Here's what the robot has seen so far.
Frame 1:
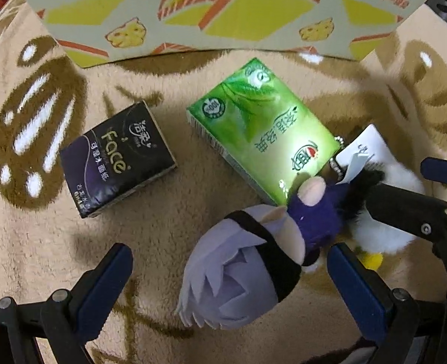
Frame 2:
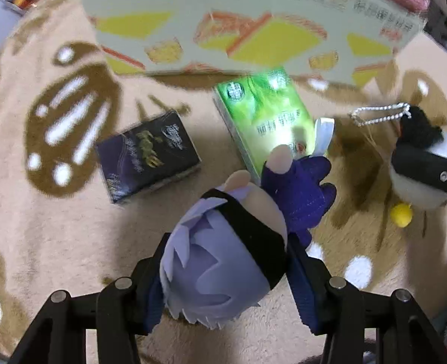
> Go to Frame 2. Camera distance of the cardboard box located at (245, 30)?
14.8 cm.
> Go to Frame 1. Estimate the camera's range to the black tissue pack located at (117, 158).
11.7 cm.
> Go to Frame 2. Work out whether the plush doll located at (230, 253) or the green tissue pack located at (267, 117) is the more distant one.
The green tissue pack.
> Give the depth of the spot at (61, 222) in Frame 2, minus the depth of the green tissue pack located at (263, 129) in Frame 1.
3.4 cm.
